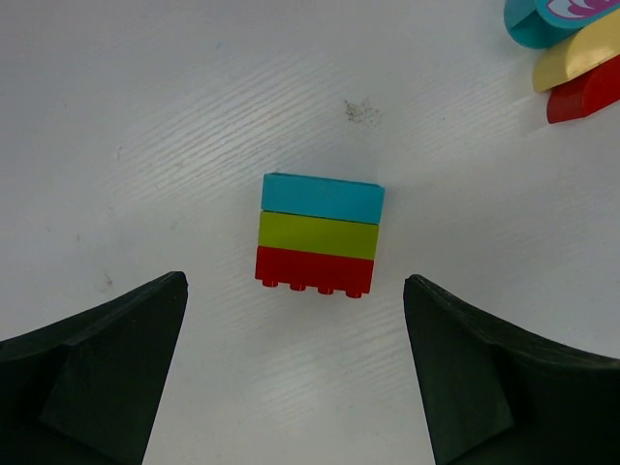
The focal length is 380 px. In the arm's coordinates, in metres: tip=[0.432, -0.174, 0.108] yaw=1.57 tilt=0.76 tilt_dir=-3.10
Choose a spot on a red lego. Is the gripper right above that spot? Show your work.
Red lego: at (330, 273)
Where the gripper would land: (300, 257)
Gap right in the picture ≈ 0.016 m
Gap up in the picture ≈ -0.009 m
Picture right, in the arm's axes = (cos(yaw), sin(yaw)) = (cos(1.57), sin(1.57)) = (0.001, 1.000)
Picture up, in the arm's axes = (-sin(yaw), cos(yaw)) = (-1.000, 0.001)
Move = gap right × picture right + gap up × picture up = 0.016 × (0.001, 1.000) + (-0.009) × (-1.000, 0.001) = (0.009, 0.016) m
New position = tip + move = (0.432, -0.174) + (0.009, 0.016) = (0.441, -0.158) m
Distance to move = √(0.009² + 0.016²) = 0.018 m
Lined up (within 0.02 m)? 0.018 < 0.02, so yes
